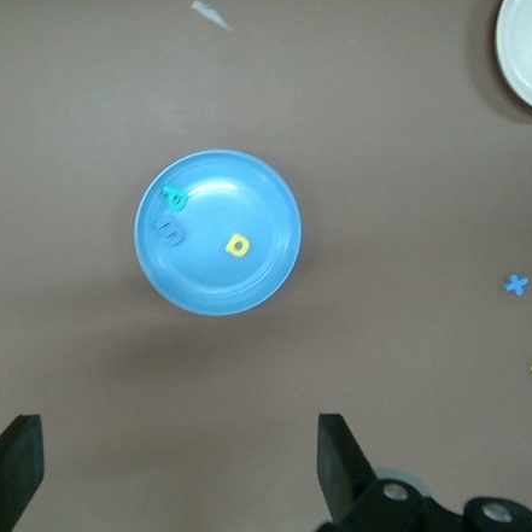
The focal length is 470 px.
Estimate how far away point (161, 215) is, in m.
0.562
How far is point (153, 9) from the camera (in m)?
0.538
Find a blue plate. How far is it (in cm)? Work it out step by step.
Location: (216, 221)
Edges: (134, 232), (300, 232)
Apparent span = 300 - 134 = 166 px
Real span ≈ 19.8 cm
Distance from the camera = focal length × real span / apparent span = 470 × 19.8 / 166 = 56.1 cm
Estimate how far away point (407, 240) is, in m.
0.598
